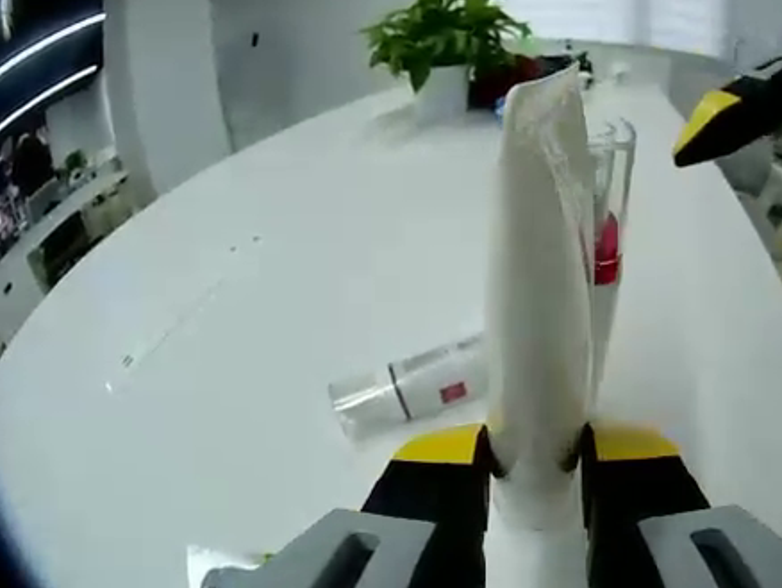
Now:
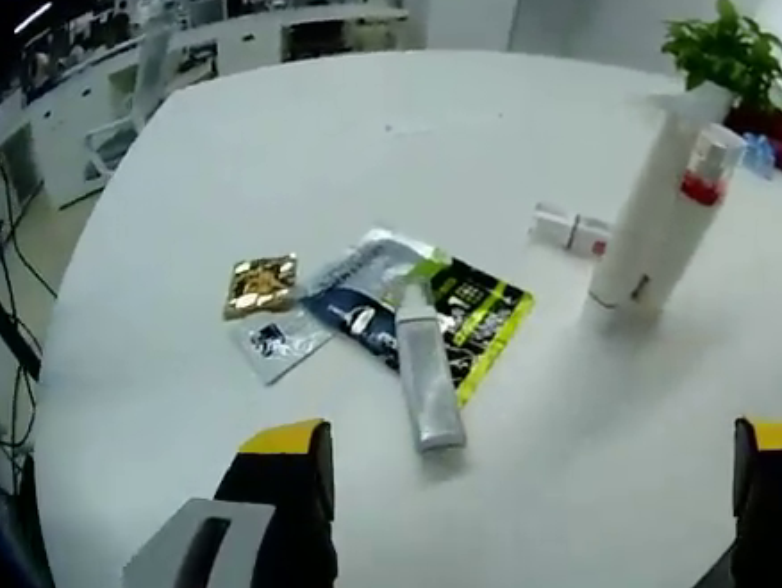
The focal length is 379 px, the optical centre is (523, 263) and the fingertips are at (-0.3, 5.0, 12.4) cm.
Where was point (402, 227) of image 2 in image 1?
[212, 535]
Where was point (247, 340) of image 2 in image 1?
out of view
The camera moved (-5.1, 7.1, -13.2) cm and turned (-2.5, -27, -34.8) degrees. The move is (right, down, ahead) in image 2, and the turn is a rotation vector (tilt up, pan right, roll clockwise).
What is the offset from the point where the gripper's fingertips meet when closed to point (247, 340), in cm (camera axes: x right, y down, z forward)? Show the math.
In image 1: out of view, so can't triangulate
Estimated depth ≈ 21.4 cm
Right of the camera ≈ -19.8 cm
Down from the camera ≈ 5.5 cm
Offset = (right, down, depth) - fingertips = (-19.8, 5.5, 21.4) - (-0.3, 5.0, 12.4) = (-19.5, 0.5, 9.0) cm
Between the fingers? no
